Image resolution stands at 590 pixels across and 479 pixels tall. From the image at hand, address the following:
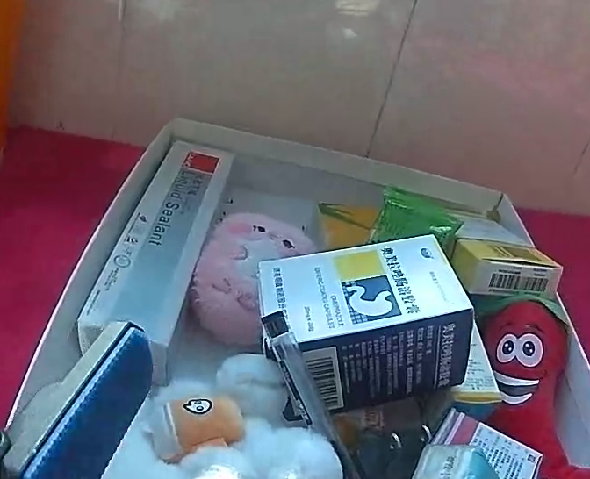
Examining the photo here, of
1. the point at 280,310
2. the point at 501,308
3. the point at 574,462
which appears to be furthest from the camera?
the point at 501,308

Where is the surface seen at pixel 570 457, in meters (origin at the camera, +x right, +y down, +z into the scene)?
(0.134, 0.117, 0.235)

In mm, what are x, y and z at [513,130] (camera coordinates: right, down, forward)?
(177, -87, 408)

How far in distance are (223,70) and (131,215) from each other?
13.3 centimetres

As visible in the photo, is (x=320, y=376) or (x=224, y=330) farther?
(x=224, y=330)

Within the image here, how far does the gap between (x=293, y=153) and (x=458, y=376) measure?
200 mm

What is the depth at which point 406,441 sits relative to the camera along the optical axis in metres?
0.188

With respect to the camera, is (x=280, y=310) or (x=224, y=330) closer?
(x=280, y=310)

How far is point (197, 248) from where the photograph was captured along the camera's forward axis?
27.9 centimetres

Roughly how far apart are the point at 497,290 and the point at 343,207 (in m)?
0.110

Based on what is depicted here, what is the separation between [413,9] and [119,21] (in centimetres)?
20.5

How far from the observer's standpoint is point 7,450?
0.074 meters

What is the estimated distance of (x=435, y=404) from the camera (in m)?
0.224

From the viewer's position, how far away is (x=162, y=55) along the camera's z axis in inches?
13.85

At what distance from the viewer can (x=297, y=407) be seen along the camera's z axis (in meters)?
0.189

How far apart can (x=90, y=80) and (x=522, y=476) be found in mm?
358

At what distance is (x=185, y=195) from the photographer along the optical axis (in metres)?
0.312

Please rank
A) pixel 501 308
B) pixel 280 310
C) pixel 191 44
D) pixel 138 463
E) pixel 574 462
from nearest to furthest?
pixel 138 463 → pixel 280 310 → pixel 574 462 → pixel 501 308 → pixel 191 44

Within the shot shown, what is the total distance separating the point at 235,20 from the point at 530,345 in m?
0.272

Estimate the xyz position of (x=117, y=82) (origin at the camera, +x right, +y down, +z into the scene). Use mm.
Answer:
(-130, -108, 361)

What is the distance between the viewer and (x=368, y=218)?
0.326 metres

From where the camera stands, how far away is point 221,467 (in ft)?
0.519

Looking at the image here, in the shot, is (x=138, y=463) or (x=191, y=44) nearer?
(x=138, y=463)
